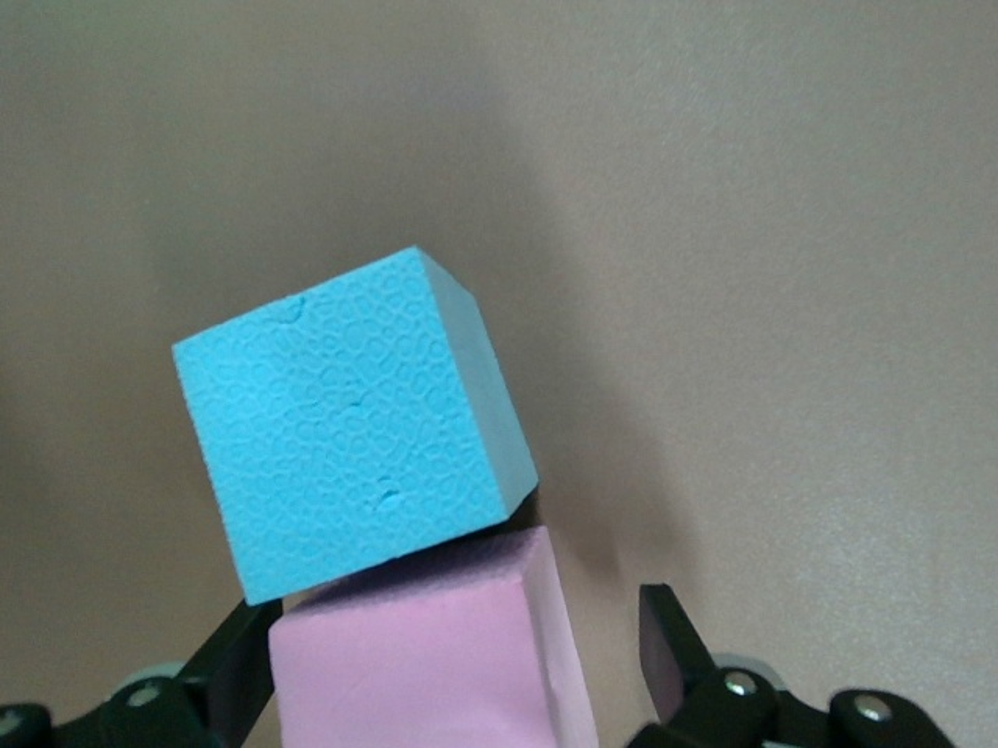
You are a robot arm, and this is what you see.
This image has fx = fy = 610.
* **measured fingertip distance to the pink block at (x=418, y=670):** 43 mm
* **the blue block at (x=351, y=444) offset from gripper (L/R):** 21 mm to the left
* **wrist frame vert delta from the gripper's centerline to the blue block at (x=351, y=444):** 50 mm up
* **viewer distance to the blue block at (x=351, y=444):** 125 mm
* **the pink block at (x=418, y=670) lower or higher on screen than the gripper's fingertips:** lower
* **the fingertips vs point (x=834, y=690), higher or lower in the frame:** higher
